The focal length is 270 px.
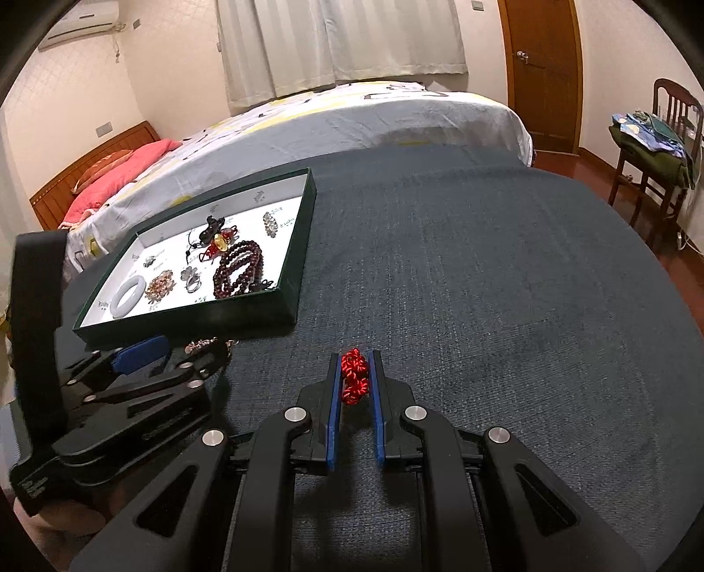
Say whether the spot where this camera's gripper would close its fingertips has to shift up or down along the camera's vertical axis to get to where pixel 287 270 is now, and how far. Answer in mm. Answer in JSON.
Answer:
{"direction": "up", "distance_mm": 53}

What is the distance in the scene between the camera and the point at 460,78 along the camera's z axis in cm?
133.7

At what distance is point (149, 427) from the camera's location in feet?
0.250

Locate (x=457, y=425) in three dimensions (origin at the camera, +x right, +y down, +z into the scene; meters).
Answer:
(0.052, 0.067, 0.121)

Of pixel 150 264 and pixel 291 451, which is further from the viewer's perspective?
pixel 150 264

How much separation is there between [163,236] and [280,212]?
0.738ft

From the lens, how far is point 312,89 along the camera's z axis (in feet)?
4.665

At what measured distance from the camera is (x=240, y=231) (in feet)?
0.979

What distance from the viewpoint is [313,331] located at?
0.181 meters

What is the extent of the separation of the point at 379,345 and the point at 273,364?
0.231 ft

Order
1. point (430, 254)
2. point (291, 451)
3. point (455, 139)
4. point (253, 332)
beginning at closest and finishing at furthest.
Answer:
point (291, 451) → point (253, 332) → point (430, 254) → point (455, 139)

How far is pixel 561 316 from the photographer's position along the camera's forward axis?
0.147m

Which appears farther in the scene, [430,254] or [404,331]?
[430,254]

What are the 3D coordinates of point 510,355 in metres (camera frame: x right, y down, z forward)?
(0.092, 0.036, 0.140)

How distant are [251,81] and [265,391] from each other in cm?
206.5

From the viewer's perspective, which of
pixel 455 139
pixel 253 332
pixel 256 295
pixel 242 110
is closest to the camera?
pixel 256 295

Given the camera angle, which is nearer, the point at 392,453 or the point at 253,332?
the point at 392,453

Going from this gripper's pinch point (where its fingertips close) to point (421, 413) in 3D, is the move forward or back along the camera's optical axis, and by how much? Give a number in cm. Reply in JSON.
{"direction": "back", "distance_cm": 5.2}

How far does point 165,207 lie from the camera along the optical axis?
0.572 m

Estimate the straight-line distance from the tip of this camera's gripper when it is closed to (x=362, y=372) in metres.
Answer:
0.012

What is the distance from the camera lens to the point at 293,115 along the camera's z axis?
51.8 cm

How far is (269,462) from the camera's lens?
0.057 m

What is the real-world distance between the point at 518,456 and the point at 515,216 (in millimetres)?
241

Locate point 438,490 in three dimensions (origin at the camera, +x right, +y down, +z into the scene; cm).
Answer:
(1.9, 4.5, 4.8)

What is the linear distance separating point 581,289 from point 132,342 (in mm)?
418

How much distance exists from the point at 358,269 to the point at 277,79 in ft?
6.212

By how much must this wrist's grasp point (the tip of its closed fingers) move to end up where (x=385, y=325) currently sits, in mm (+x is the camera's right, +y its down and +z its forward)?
(18, -17, 44)
